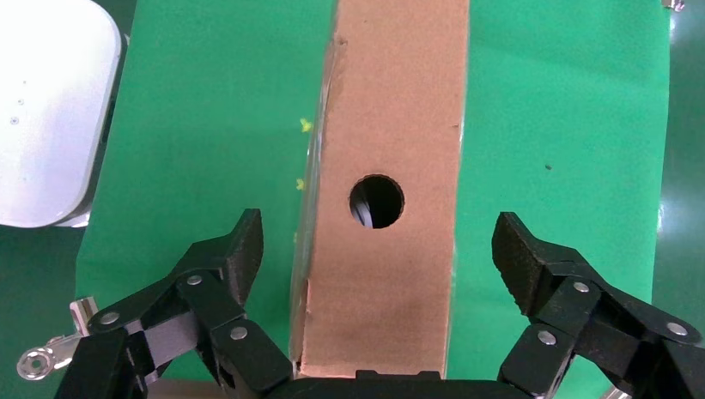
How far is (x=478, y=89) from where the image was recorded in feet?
1.334

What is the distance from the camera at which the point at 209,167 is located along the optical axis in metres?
0.376

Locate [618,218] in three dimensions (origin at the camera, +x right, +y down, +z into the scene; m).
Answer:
(0.296, 0.021, 0.408)

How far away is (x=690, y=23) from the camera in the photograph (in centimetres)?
43.3

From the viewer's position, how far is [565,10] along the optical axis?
42.4cm

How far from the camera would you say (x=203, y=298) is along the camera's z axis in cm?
9.6

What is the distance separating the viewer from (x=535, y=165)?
0.406 metres

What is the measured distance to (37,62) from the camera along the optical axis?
377 mm

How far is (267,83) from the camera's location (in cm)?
38.7

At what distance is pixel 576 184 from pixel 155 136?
447 mm

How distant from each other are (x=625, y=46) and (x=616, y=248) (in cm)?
23.3

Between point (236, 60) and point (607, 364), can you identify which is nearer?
point (607, 364)

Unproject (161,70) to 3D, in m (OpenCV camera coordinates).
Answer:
(-0.194, -0.131, 0.381)

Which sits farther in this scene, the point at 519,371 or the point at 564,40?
the point at 564,40

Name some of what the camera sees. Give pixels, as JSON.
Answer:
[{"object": "cardboard box", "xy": [386, 102]}]

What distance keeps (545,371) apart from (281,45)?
0.390 meters

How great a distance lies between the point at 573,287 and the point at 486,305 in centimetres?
31.4
